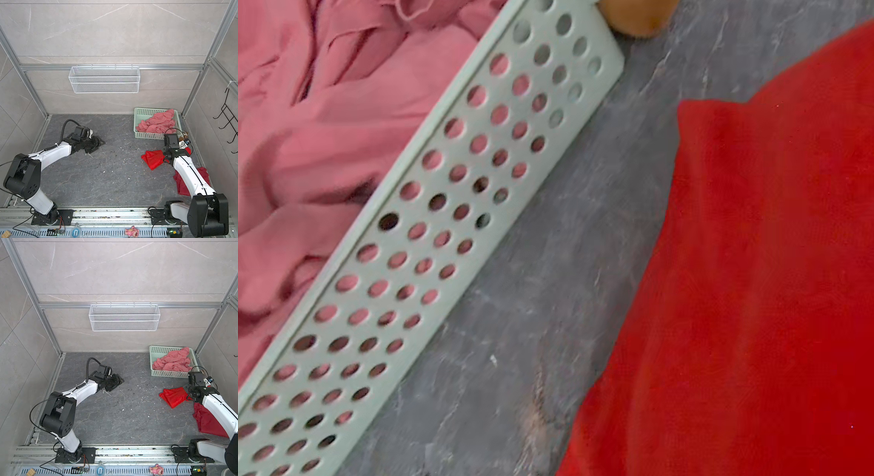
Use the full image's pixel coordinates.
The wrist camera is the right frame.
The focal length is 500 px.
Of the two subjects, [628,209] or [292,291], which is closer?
[292,291]

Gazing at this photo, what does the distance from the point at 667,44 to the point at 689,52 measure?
0.014 m

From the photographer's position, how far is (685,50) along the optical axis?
250mm

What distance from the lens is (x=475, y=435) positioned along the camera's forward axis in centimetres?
26.5

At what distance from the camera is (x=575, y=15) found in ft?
0.724

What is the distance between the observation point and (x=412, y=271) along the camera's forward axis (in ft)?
0.816

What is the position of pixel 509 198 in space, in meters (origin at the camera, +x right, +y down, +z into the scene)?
(-0.020, -0.017, 0.261)

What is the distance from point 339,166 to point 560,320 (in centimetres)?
10.9

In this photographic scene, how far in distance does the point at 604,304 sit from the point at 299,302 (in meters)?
0.119

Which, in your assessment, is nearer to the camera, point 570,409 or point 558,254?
point 570,409

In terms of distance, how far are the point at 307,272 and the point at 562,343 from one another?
0.105 metres

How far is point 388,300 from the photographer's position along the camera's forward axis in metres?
0.248

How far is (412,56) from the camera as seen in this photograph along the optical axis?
26.8cm

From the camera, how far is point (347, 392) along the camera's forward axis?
0.269 meters

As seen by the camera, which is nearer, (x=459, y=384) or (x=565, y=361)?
(x=565, y=361)

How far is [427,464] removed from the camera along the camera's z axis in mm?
276

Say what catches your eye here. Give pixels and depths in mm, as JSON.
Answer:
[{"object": "mint-green basket", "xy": [432, 243], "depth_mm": 246}]

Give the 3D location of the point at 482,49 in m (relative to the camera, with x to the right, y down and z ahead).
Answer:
(-0.024, -0.063, 0.201)
